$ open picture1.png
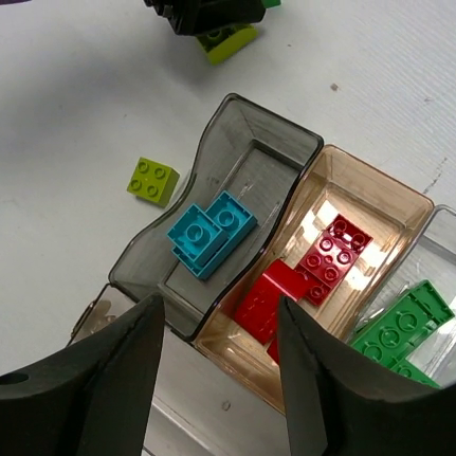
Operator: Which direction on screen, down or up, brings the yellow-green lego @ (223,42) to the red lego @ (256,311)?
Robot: down
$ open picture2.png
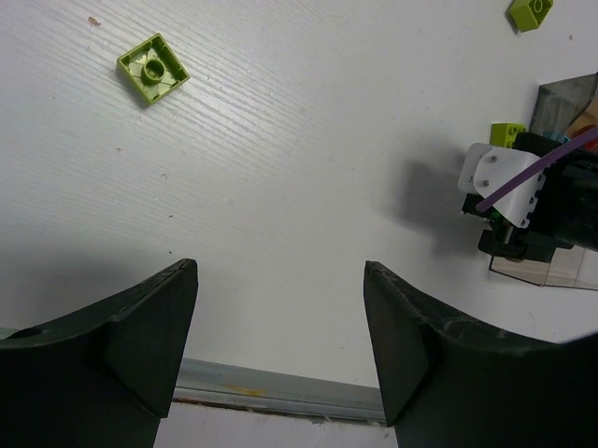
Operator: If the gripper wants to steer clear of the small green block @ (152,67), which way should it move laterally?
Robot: right
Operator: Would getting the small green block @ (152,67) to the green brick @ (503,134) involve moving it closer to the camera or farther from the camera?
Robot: farther
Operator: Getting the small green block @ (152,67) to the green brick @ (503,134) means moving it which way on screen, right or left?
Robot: right
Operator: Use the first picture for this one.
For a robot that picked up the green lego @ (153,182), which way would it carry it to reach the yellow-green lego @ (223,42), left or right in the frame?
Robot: right
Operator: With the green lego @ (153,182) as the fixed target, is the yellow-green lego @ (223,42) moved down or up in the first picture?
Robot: down
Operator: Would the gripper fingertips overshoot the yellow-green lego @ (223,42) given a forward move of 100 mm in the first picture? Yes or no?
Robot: No.
